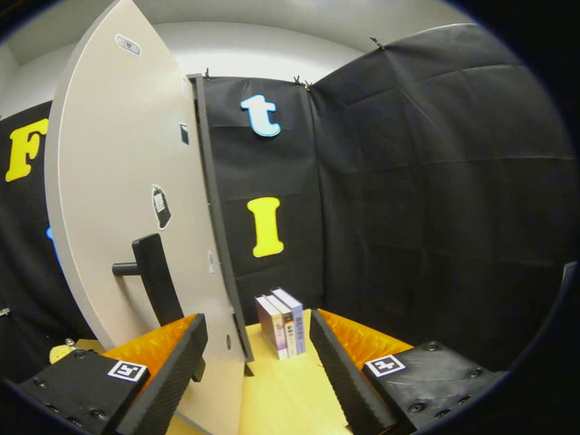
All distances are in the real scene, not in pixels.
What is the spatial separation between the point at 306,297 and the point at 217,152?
0.82m

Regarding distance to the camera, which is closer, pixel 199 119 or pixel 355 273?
pixel 199 119

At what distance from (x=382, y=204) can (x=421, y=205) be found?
0.529 feet

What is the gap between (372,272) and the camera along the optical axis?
882 millimetres

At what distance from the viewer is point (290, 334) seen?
54.6cm

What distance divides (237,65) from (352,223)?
1043mm

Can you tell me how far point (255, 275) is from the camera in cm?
90.1

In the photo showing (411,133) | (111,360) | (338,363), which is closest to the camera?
(111,360)

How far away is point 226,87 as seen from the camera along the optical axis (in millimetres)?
805

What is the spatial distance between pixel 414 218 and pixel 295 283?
590 millimetres

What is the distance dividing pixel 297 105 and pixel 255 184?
0.49 meters

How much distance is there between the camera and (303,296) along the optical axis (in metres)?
1.00

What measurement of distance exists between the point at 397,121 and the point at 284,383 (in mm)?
1011

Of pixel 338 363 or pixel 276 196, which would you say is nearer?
pixel 338 363

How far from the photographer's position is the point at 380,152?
0.77 meters

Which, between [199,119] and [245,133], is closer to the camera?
[199,119]

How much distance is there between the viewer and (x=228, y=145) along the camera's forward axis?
831mm

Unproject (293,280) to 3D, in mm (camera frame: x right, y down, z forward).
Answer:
(21, 317, 978)

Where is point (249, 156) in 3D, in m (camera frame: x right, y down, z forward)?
(-0.155, -0.281, 0.870)

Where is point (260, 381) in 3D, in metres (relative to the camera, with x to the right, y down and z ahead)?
(-0.059, 0.529, 0.476)

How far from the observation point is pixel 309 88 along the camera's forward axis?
0.97 m

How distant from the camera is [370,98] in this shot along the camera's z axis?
73.7 cm

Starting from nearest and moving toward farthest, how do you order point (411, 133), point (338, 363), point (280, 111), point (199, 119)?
point (338, 363), point (199, 119), point (411, 133), point (280, 111)
